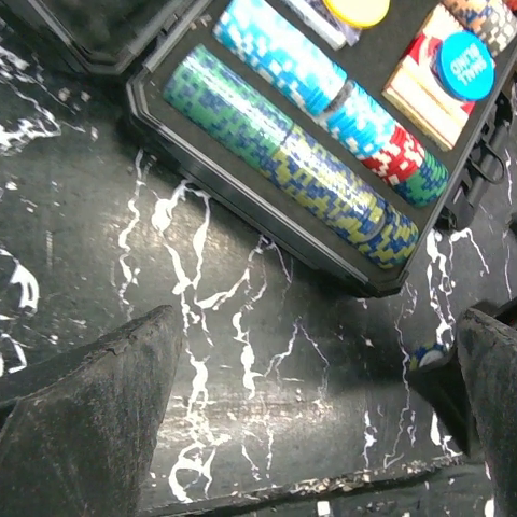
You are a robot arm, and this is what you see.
Could you tell me how far to the left or right the case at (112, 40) is from the fingers?
Answer:
That's 11.2 centimetres left.
how far do the fingers have to go forward to get to the case
Answer:
About 17.0 centimetres.
